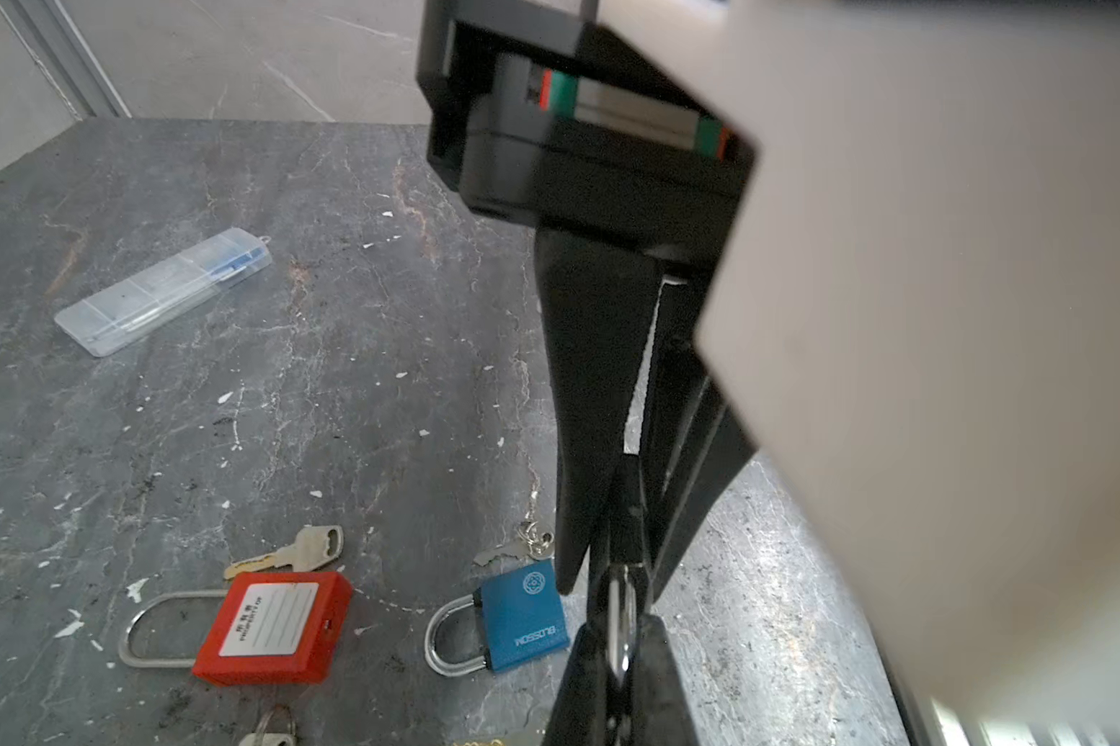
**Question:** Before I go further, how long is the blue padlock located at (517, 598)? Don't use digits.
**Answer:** six centimetres

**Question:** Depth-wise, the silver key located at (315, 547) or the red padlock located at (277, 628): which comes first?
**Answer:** the red padlock

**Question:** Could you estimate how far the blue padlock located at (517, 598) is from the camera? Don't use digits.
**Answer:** twenty-two centimetres

